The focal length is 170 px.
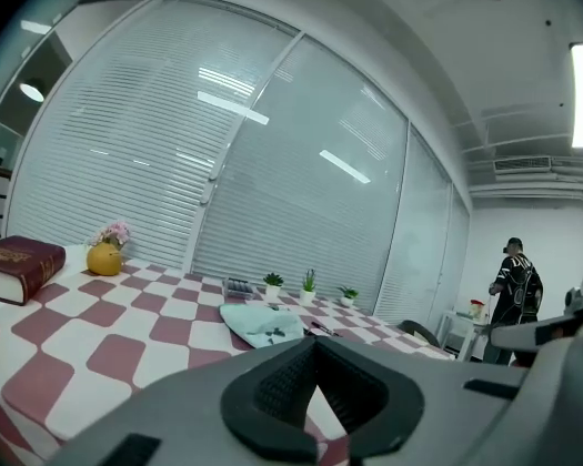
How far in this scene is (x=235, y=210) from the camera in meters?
0.672

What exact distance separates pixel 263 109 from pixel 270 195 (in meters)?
0.416

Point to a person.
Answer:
(510, 296)

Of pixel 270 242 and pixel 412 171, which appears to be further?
pixel 412 171

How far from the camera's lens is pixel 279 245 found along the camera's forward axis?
740 mm

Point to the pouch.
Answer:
(265, 323)

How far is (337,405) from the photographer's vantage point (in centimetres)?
6.4

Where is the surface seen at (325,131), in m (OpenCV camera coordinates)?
(0.169, -0.542, 0.815)

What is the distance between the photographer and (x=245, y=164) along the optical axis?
681 millimetres

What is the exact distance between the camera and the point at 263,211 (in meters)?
0.714

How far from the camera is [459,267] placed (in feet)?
5.436

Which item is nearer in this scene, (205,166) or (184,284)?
(184,284)

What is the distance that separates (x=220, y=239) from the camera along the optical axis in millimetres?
655

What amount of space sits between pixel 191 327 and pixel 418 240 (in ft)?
4.915

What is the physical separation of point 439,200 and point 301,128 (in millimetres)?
1545

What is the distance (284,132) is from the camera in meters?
0.738

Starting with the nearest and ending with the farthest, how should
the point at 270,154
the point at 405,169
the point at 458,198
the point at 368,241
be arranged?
the point at 270,154 → the point at 368,241 → the point at 405,169 → the point at 458,198

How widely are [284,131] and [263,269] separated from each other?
0.637 metres

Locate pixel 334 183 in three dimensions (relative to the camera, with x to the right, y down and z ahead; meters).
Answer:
(0.218, -0.258, 0.835)
